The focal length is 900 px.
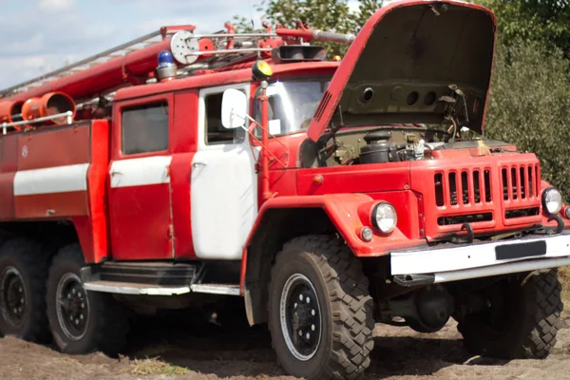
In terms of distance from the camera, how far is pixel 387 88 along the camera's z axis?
7137 millimetres

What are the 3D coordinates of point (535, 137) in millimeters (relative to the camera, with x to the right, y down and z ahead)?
(3382, -712, 12172)

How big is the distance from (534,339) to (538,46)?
8.79 meters

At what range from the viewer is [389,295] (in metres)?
6.44

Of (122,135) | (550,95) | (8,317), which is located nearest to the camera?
(122,135)

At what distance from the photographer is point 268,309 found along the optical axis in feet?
22.3

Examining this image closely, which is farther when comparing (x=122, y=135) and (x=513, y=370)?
(x=122, y=135)

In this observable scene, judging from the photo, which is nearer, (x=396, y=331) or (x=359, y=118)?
(x=359, y=118)

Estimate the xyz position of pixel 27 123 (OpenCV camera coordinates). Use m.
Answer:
(-2.75, -0.70, 9.62)

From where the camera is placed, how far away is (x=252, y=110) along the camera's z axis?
7195 millimetres

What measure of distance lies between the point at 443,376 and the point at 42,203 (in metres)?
4.71

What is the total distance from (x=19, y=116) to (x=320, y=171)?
15.4 ft

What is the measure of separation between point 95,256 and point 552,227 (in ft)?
13.8

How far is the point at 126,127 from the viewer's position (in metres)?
8.49

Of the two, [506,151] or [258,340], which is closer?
[506,151]

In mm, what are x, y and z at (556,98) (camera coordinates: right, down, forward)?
(3788, -1281, 12586)

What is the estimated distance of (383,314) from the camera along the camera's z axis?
658 cm

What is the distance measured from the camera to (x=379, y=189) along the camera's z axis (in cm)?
623

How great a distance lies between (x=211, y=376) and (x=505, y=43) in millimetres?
11405

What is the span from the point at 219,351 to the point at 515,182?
3.53 meters

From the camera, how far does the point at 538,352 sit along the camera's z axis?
7027 millimetres

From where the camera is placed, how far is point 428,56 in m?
7.19

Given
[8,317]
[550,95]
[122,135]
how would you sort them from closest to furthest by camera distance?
1. [122,135]
2. [8,317]
3. [550,95]
